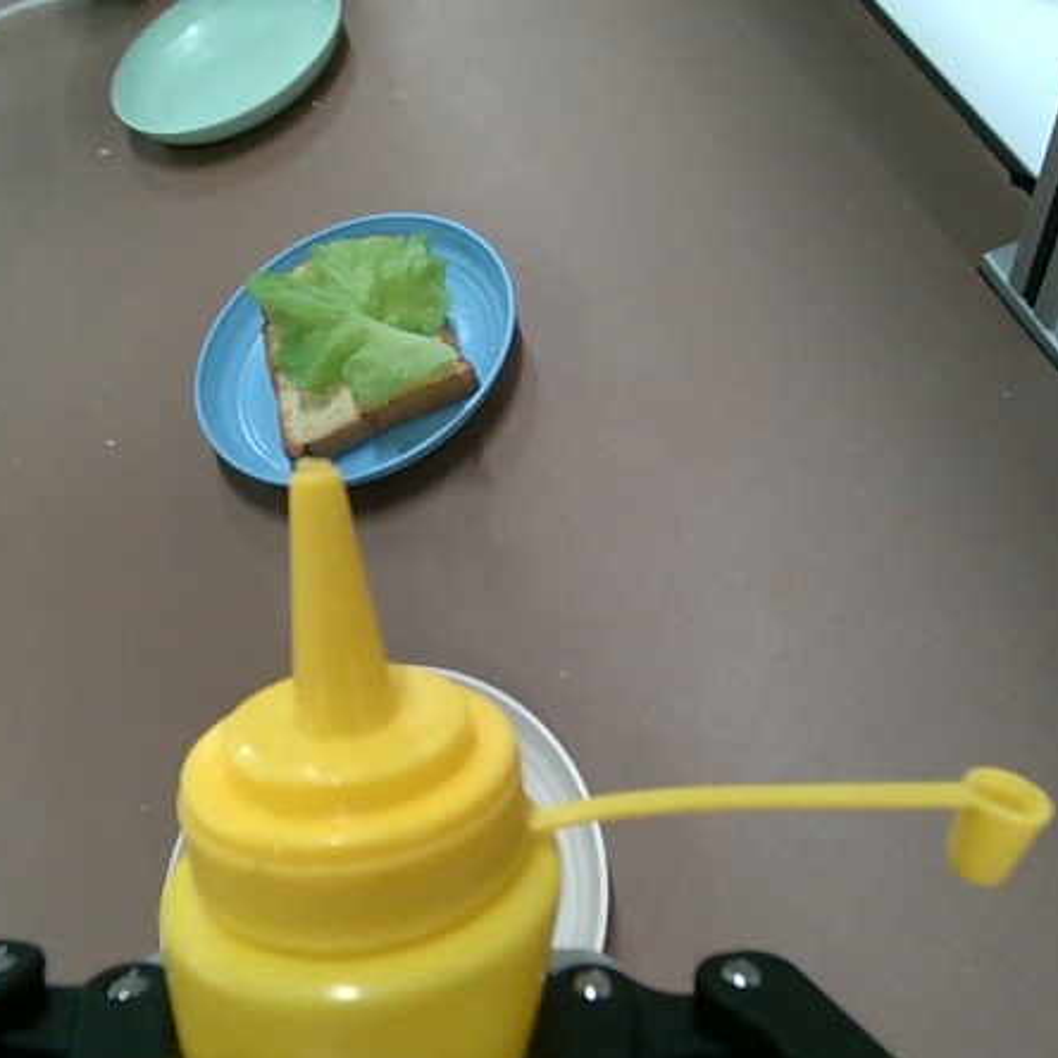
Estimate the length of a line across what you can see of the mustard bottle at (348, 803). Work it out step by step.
True size ≈ 3.7 cm
Opposite edges: (179, 803), (527, 803)
Size in the image = 527 - 179 = 348 px
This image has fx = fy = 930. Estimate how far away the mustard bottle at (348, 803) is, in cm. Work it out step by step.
Distance from the camera = focal length * true size / size in the image = 930 * 3.7 / 348 = 9.9 cm
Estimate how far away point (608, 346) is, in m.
0.52
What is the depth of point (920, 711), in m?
0.38
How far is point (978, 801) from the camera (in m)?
0.12
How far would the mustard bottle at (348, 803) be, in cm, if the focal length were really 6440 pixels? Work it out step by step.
Distance from the camera = focal length * true size / size in the image = 6440 * 3.7 / 348 = 68.5 cm
